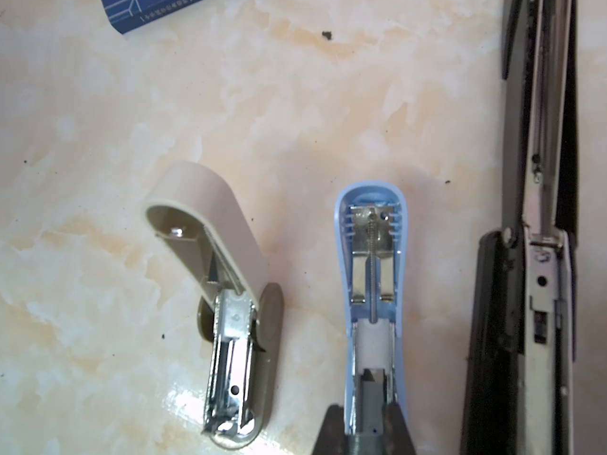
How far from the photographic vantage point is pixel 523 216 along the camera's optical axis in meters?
0.110

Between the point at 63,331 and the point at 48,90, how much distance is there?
133 millimetres

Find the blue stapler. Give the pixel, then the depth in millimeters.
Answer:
(370, 260), 124 millimeters

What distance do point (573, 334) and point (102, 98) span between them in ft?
0.841

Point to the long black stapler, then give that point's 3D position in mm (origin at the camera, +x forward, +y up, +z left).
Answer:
[543, 300], at (100, -24, -85)

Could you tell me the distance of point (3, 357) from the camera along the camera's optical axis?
0.607 feet

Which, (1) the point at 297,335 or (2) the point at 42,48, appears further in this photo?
(2) the point at 42,48

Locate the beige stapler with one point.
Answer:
(223, 271)

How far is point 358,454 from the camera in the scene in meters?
0.096

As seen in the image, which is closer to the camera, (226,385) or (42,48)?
(226,385)

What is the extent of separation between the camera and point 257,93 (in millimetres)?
185

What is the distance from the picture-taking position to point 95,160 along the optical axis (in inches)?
7.87

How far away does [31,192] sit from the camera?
0.672 ft

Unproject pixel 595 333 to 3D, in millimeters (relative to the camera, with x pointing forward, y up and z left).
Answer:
(115, -43, -125)

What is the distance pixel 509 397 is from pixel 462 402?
0.081 ft

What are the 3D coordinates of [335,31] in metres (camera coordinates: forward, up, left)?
(0.181, 0.102, -0.019)

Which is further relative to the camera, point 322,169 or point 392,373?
point 322,169

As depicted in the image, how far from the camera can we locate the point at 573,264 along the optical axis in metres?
0.100

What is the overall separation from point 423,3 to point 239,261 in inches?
6.50

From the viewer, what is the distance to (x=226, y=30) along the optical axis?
199 millimetres
